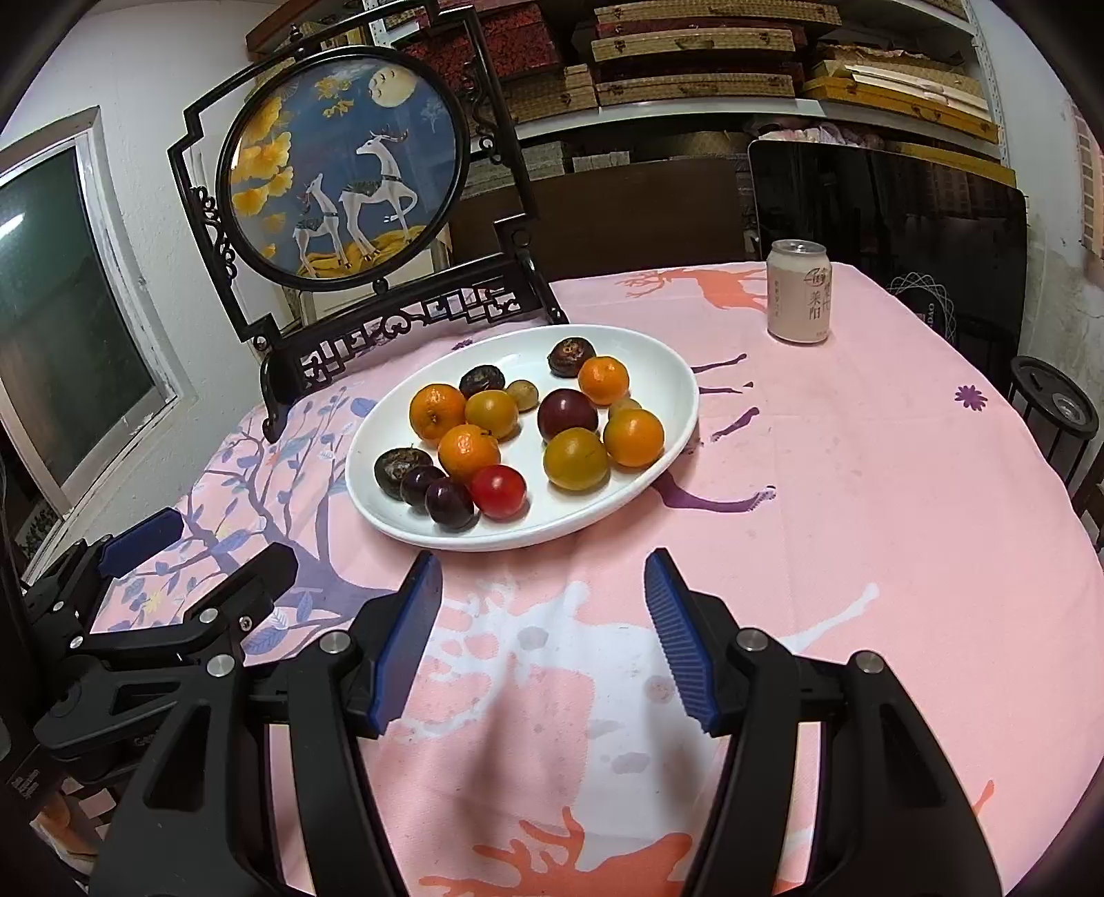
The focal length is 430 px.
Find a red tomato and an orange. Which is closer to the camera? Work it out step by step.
Red tomato: at (496, 487), depth ≈ 23.6 cm
Orange: at (439, 403), depth ≈ 30.2 cm
Depths: 23.6 < 30.2
Answer: red tomato
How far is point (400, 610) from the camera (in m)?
0.088
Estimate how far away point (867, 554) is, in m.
0.170
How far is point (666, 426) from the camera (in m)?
0.269
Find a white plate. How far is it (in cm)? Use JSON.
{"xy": [661, 381], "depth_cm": 30.5}
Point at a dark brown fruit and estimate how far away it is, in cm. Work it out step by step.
Position in the image: (565, 409)
Edges: (537, 418), (592, 406)
Apparent size = √((592 − 537)² + (418 − 406)²) = 56 px
Real size ≈ 3.7 cm
Depth = focal length × real size / apparent size = 430 × 3.7 / 56 = 28.4 cm
